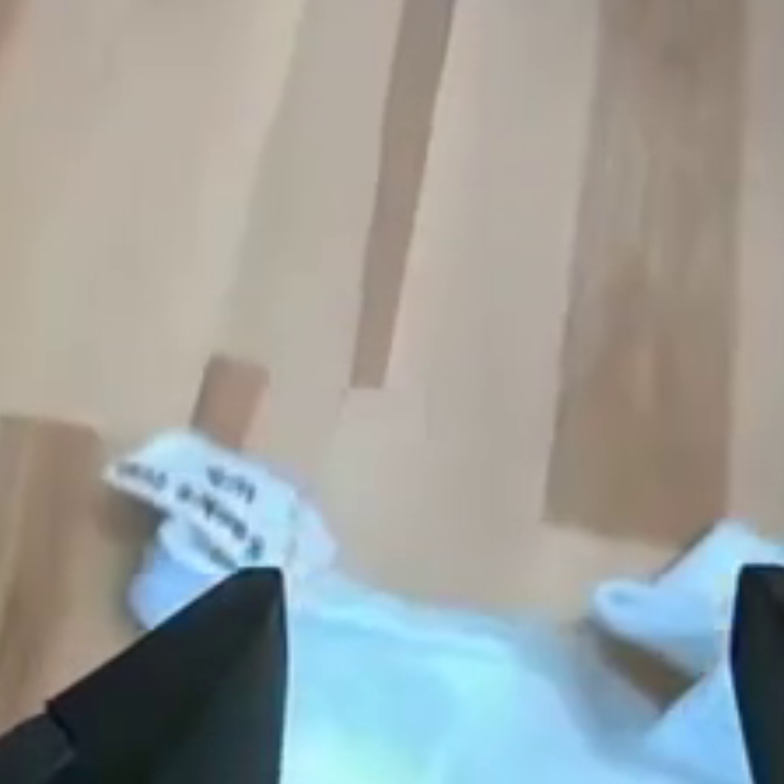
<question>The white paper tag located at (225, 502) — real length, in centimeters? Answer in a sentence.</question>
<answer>Along its longest axis, the white paper tag located at (225, 502) measures 5.1 cm.</answer>
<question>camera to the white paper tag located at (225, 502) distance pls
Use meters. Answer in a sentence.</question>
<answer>The distance from the camera to the white paper tag located at (225, 502) is 0.246 m.</answer>
